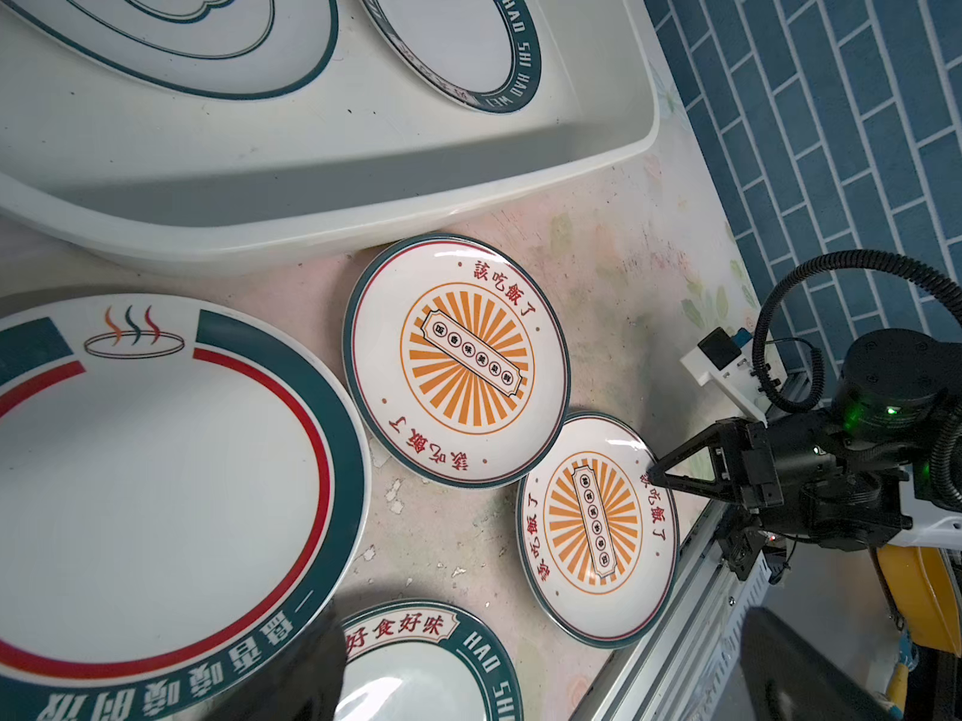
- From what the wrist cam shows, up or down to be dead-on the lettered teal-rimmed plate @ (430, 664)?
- Down.
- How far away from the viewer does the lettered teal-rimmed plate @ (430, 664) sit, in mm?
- Approximately 257 mm.
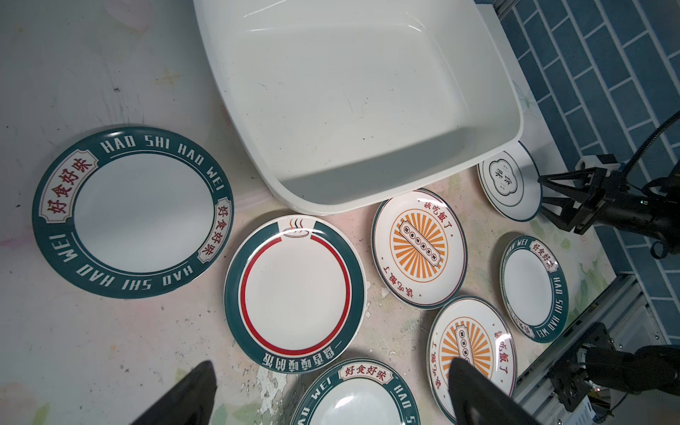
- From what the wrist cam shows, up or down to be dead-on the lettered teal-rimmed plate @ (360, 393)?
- Down.
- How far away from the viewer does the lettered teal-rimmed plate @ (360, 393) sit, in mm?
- Approximately 313 mm.
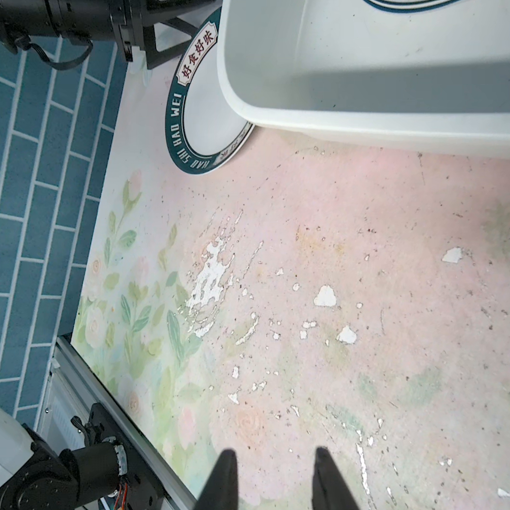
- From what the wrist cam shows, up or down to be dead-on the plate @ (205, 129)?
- Up.
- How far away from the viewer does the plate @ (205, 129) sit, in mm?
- Approximately 399 mm.
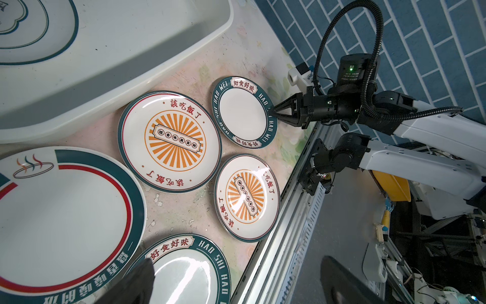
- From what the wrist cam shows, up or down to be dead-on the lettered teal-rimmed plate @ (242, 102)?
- Up.
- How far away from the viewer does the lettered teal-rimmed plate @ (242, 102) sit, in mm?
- Approximately 435 mm.
